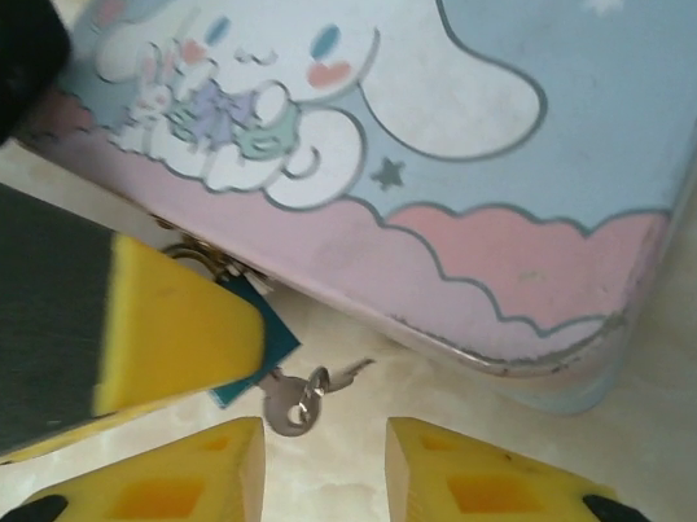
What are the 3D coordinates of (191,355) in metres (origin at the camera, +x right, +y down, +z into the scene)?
(-0.033, 0.020, 0.104)

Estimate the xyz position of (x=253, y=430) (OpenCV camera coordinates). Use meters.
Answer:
(-0.016, 0.028, 0.084)

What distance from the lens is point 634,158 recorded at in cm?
6.7

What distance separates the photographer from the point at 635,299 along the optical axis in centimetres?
6.4

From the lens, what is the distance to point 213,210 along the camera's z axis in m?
0.10

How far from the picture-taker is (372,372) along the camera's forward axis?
0.554ft

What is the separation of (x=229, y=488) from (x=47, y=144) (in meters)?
0.12

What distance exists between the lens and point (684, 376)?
0.13 m

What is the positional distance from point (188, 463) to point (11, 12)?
4.73 inches

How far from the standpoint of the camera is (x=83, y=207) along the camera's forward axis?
26.6cm

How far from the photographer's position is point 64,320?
93mm

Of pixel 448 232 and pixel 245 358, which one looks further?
pixel 245 358

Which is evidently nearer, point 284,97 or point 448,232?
point 448,232

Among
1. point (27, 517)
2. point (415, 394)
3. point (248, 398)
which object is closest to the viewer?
point (27, 517)

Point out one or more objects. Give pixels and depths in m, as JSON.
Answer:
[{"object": "padlock", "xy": [255, 346], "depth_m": 0.118}, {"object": "key", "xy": [297, 398], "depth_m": 0.122}]

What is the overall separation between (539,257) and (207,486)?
2.11 inches

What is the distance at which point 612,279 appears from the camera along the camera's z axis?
64 mm

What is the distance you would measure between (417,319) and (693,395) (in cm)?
9.8
